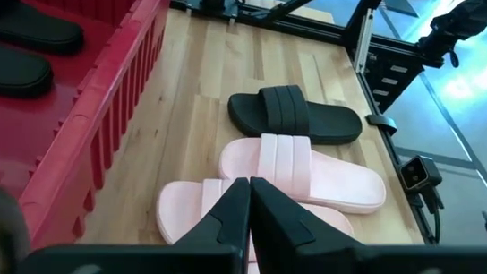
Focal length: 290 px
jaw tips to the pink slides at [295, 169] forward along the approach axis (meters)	0.256
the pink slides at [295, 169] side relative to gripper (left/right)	right
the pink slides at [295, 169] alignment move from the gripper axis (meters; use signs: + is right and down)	[0.084, 0.115]
